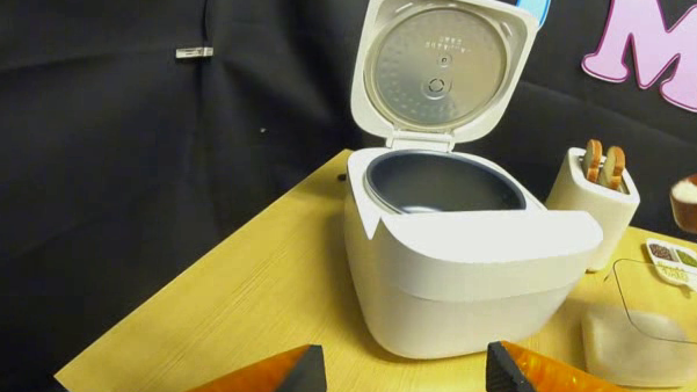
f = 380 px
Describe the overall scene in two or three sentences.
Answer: A white rice cooker with its lid open stands on a light wooden tabletop, with a white toaster holding bread slices behind it to the right. Other small items sit near the right edge, and orange gripper fingers with dark tips reach in from the bottom. The background is black fabric with pink lettering partly visible at the upper right.
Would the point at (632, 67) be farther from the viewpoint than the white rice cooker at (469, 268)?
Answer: Yes.
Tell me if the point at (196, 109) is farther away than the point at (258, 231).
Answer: Yes.
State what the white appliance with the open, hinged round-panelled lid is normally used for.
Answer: Cooking rice.
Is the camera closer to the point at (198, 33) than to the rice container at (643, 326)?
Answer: No.
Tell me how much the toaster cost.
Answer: The photo can't show its price.
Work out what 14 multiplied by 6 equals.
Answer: 84.
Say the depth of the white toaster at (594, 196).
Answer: 45.3 cm.
